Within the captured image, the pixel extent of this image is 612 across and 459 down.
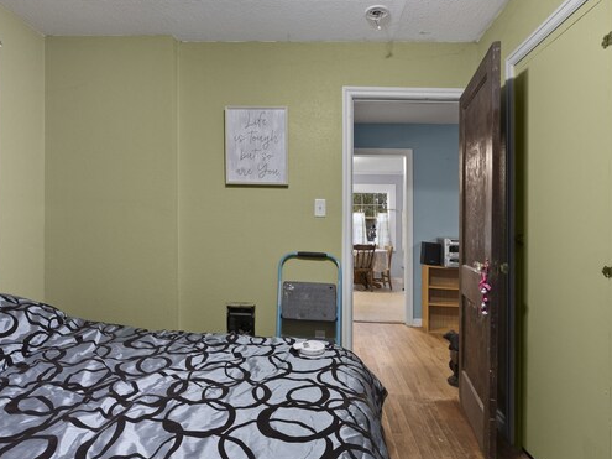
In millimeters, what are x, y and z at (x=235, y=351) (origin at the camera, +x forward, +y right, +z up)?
(1444, -265, -457)

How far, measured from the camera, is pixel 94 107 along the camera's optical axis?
8.13 ft

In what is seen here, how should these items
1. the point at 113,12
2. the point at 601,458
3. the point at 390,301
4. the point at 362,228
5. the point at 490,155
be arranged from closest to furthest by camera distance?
1. the point at 601,458
2. the point at 490,155
3. the point at 113,12
4. the point at 390,301
5. the point at 362,228

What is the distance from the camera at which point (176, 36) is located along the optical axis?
8.33 feet

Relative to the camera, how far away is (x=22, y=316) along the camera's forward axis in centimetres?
131

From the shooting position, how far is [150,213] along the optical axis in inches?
97.8

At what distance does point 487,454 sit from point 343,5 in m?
2.37

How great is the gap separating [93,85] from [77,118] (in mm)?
227

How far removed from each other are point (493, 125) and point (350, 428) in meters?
1.52

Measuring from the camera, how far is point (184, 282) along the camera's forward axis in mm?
2575

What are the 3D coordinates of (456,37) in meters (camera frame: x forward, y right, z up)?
(2.62, 0.94, 1.20)

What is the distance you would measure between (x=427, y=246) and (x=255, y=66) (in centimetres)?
279

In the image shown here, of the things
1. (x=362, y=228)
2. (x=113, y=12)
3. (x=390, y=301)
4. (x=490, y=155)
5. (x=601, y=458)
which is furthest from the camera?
(x=362, y=228)

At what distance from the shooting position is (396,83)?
104 inches

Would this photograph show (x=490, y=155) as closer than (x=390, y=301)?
Yes

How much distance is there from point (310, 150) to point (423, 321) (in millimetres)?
2727

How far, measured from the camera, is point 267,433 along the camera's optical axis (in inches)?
34.6

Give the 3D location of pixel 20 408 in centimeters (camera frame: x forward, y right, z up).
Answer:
(91, -70, -44)

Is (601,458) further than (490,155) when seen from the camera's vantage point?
No

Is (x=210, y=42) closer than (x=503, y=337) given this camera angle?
No

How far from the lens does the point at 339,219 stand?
262 centimetres

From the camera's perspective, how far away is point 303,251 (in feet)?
8.46

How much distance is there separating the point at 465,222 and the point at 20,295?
8.79 feet
